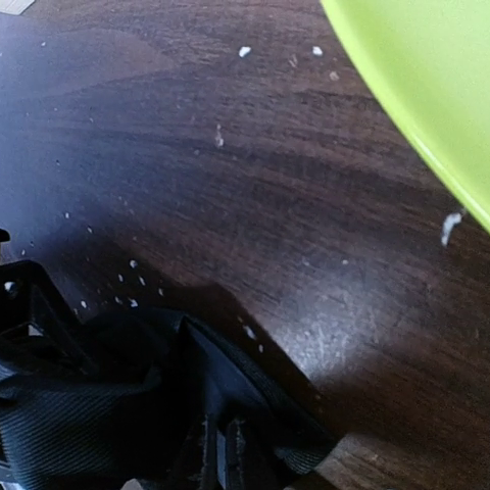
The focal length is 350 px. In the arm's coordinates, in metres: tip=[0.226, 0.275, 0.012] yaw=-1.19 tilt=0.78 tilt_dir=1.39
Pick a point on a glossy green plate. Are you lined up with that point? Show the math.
Glossy green plate: pixel (448, 65)
Going straight down, the gripper lands at: (222, 428)
Offset right in the image ≈ 0.059 m
Offset up in the image ≈ 0.086 m
Image right, in the arm's axes = (cos(yaw), sin(yaw)) = (cos(-1.19), sin(-1.19)) = (0.372, -0.928)
Image up, in the arm's axes = (-sin(yaw), cos(yaw)) = (0.928, 0.372)
Move = offset right * image right + offset up * image up = 0.059 * (0.372, -0.928) + 0.086 * (0.928, 0.372) = (0.102, -0.023) m
Goal = tip + move = (0.226, 0.275) + (0.102, -0.023) = (0.328, 0.252) m
Length of the move = sqrt(0.102^2 + (-0.023)^2) = 0.105 m
Lined up (within 0.02 m)? 0.105 >= 0.02, so no
